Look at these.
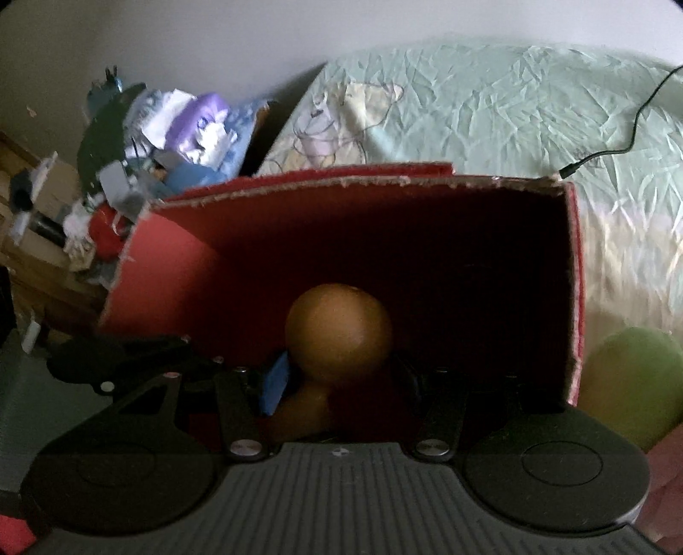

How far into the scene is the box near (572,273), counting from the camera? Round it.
It's roughly 0.09 m from the lens.
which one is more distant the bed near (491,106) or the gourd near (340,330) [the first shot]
My answer is the bed.
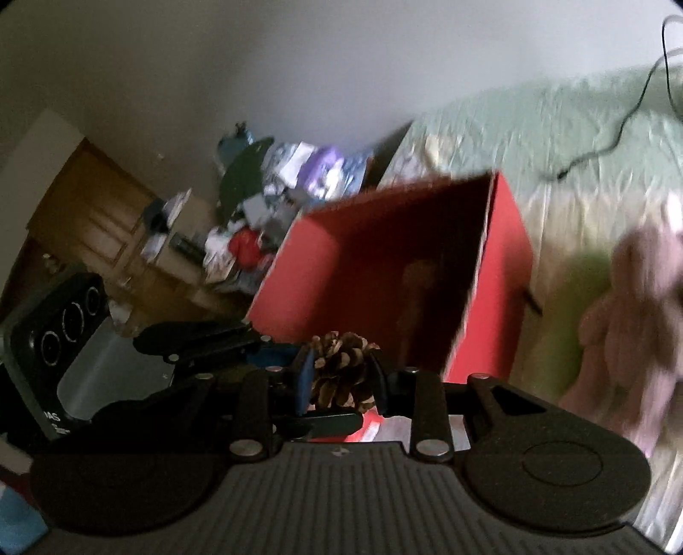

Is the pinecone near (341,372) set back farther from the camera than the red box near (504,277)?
nope
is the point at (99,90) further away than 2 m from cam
nope
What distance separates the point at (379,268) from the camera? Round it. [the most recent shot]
The camera is 0.47 m from the point at (379,268).
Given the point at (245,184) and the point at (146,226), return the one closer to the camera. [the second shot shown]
It's the point at (245,184).
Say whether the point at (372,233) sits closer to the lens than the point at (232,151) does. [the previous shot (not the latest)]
yep
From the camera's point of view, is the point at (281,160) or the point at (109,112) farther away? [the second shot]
I think the point at (109,112).
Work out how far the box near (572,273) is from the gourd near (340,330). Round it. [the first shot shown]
Straight line: 0.09 m.
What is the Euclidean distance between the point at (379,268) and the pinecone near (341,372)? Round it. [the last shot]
My estimate is 0.34 m.
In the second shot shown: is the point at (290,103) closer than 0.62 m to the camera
nope
